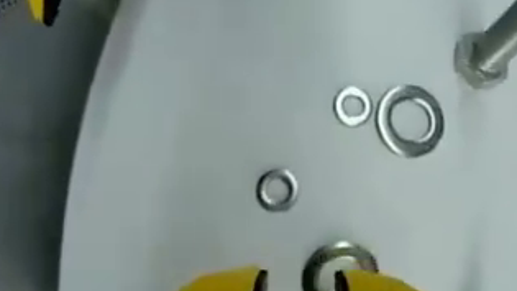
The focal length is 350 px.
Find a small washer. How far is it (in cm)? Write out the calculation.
Position in the image: (279, 176)
Opposite edges: (277, 168), (277, 211)
Span in the image = 211 - 168 = 43 px
Real span ≈ 2.0 cm
Distance = focal length * real span / span in the image = 350 * 2.0 / 43 = 16.3 cm
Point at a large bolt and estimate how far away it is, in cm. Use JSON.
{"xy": [483, 55], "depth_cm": 15.3}
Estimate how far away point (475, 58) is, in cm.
16.1
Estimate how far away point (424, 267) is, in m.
0.146
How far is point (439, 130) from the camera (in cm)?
16.3
